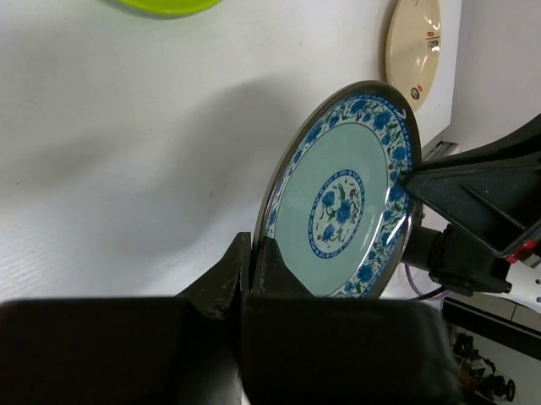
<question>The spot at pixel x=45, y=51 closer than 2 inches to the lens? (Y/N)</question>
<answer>N</answer>
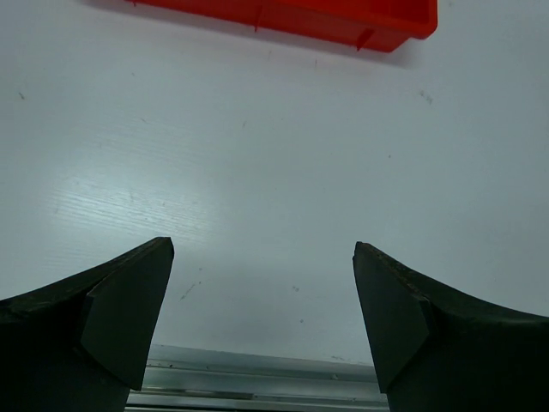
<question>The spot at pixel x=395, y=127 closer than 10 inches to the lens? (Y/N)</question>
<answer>N</answer>
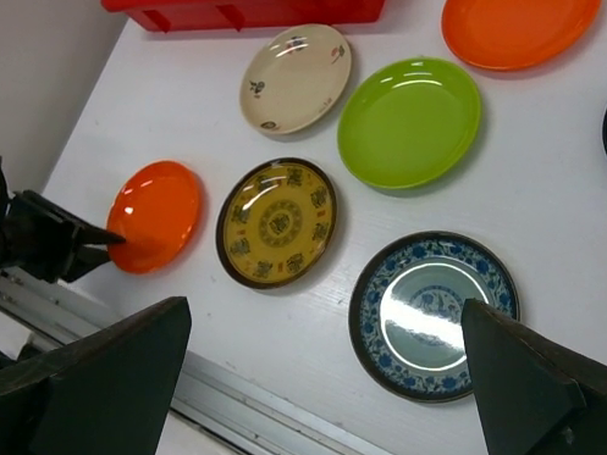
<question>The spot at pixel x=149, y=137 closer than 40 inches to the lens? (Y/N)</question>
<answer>Y</answer>
